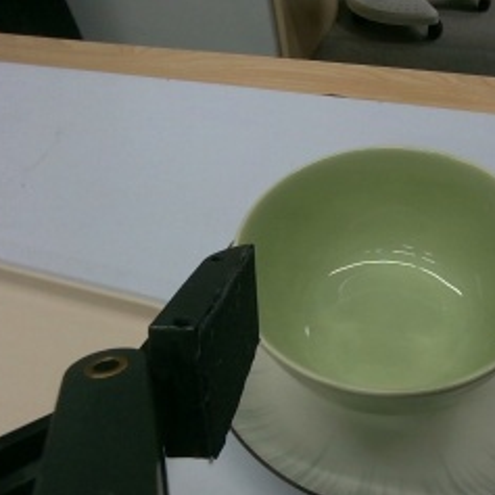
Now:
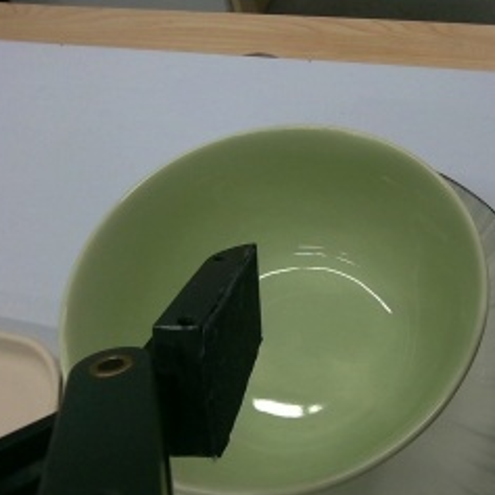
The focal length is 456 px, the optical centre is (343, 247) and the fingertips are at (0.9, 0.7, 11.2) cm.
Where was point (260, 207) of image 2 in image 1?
[363, 212]
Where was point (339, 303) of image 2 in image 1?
[422, 294]
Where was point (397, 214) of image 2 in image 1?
[478, 219]
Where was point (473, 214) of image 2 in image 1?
out of view
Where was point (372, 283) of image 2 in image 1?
[449, 277]
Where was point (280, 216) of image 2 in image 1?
[379, 220]
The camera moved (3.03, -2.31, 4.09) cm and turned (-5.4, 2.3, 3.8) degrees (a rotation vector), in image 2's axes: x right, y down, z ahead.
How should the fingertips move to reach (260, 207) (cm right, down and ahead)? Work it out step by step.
In image 1: (363, 212)
Lens distortion: small
Corrected for the turn = (363, 212) rotated by (5.4, -2.3, -3.8) degrees = (341, 168)
Shift in x = 341 - 260 = 81 px
Pixels from centre = 341 - 343 = -2 px
Depth = (focal length × move right - pixels from centre × move ahead) / shift = (456 × 3.03 - (-2) × 4.09) / 81 = (1381.68 - (-8.18)) / 81 = 1389.86 / 81 = 17.2 cm
Right of the camera = (x - centre x) × depth / focal length = (260 - 343) × 17.2 / 456 = -3.1 cm
Down from the camera = (y - centre y) × depth / focal length = (207 - 247) × 17.2 / 456 = -1.5 cm
From the fingertips = (right, down, depth) - fingertips = (-3.1, -1.5, 17.2) - (0.9, 0.7, 11.2) = (-4.0, -2.2, 6.0) cm
Would the fingertips close on that exact spot? no
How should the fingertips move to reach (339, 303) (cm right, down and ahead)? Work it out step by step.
In image 1: (422, 294)
Lens distortion: small
Corrected for the turn = (422, 294) rotated by (5.4, -2.3, -3.8) degrees = (404, 246)
Shift in x = 404 - 339 = 65 px
Pixels from centre = 404 - 343 = 61 px
Depth = (focal length × move right - pixels from centre × move ahead) / shift = (456 × 3.03 - 61 × 4.09) / 65 = (1381.68 - 249.49) / 65 = 1132.19 / 65 = 17.4 cm
Right of the camera = (x - centre x) × depth / focal length = (339 - 343) × 17.4 / 456 = -0.2 cm
Down from the camera = (y - centre y) × depth / focal length = (303 - 247) × 17.4 / 456 = 2.1 cm
From the fingertips = (right, down, depth) - fingertips = (-0.2, 2.1, 17.4) - (0.9, 0.7, 11.2) = (-1.1, 1.4, 6.2) cm
Would the fingertips close on that exact spot? no
